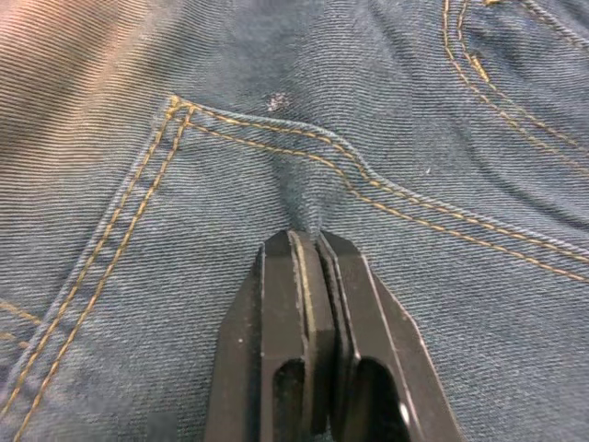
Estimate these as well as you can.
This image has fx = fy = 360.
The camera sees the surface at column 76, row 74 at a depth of four inches.
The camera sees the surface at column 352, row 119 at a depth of four inches.
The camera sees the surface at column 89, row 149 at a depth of four inches.
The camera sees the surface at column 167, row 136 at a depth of four inches.
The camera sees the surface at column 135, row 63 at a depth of five inches.
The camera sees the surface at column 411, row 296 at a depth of four inches.
